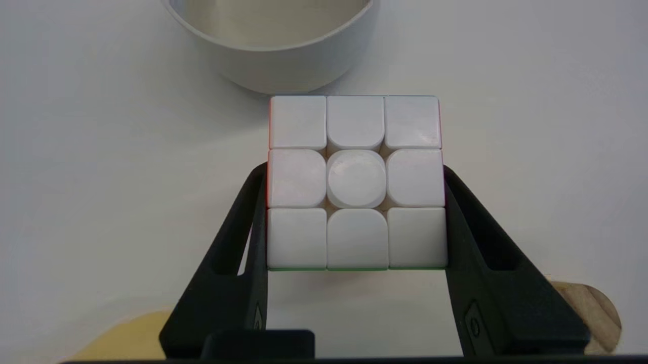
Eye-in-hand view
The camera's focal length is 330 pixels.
Give your best guess for how wide the cube at (417, 224) is. [centimetres]
Answer: 1.9cm
how far away is the cube at (417, 224) from the camera in this shot
[centimetres]
Answer: 10.7cm
